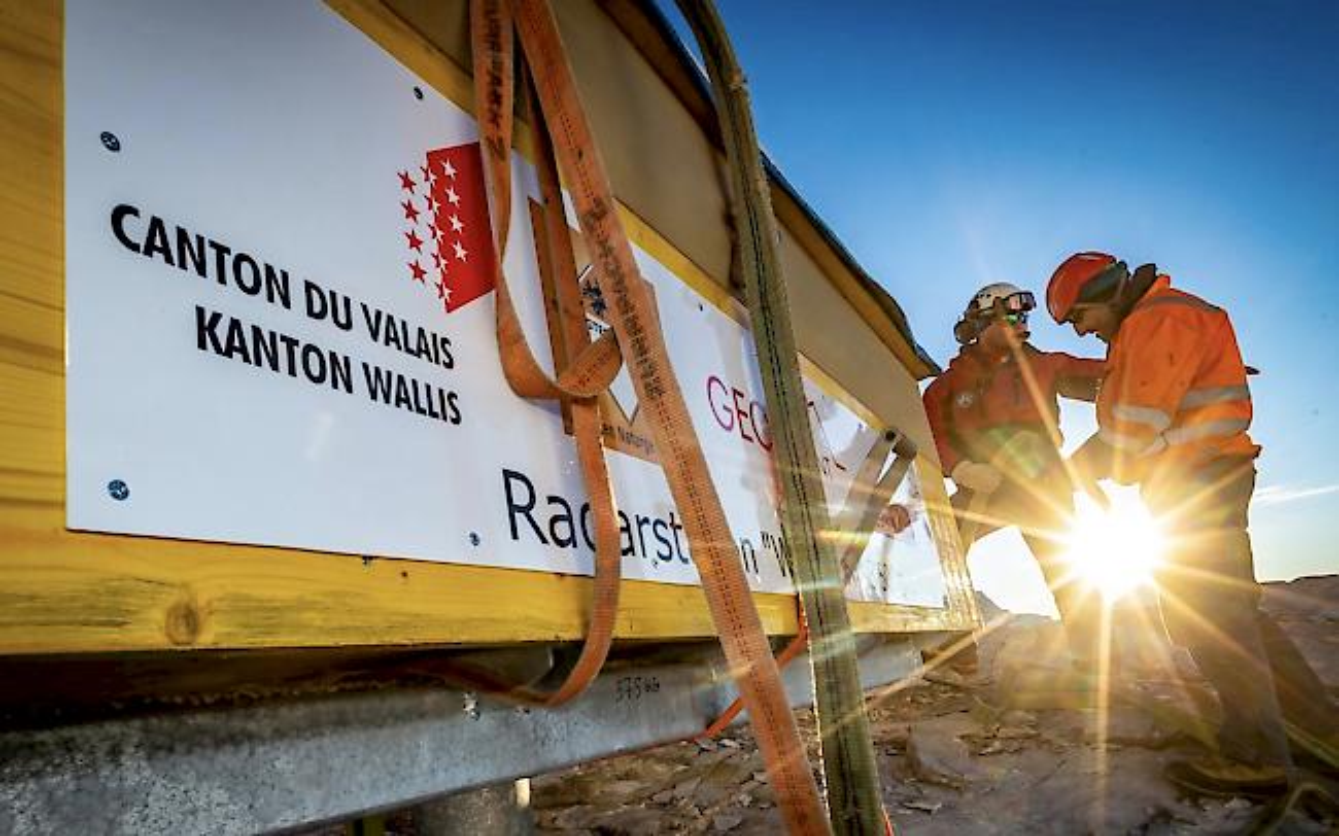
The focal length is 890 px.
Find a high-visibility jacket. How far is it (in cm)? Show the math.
Pixel: (1175, 386)
Endpoints: (1171, 281), (1173, 472)
Span in the image = √((1173 − 1171)² + (472 − 281)²) = 191 px
Actual span ≈ 57.0 cm
Distance from the camera = focal length × actual span ÷ span in the image = 890 × 57.0 ÷ 191 = 265.6 cm
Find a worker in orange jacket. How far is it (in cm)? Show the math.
Pixel: (1195, 505)
Endpoints: (1121, 262), (1278, 789)
Span in the image = √((1278 − 1121)² + (789 − 262)²) = 550 px
Actual span ≈ 163.6 cm
Distance from the camera = focal length × actual span ÷ span in the image = 890 × 163.6 ÷ 550 = 264.7 cm
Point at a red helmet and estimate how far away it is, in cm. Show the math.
Pixel: (1082, 283)
Endpoints: (1047, 303), (1123, 262)
Span in the image = √((1123 − 1047)² + (303 − 262)²) = 86 px
Actual span ≈ 29.5 cm
Distance from the camera = focal length × actual span ÷ span in the image = 890 × 29.5 ÷ 86 = 305.3 cm
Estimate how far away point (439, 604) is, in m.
1.15
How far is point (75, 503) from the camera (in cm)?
92.9
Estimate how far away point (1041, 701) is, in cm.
366.6
